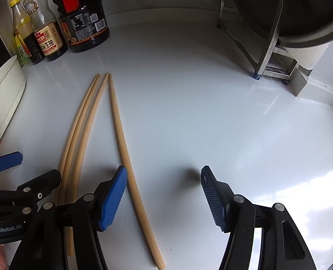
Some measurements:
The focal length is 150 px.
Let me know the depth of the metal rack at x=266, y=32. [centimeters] 13.7 cm.
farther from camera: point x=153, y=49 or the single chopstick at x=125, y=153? Point x=153, y=49.
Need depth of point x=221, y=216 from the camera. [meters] 0.069 m.
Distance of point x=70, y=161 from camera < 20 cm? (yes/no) Yes.
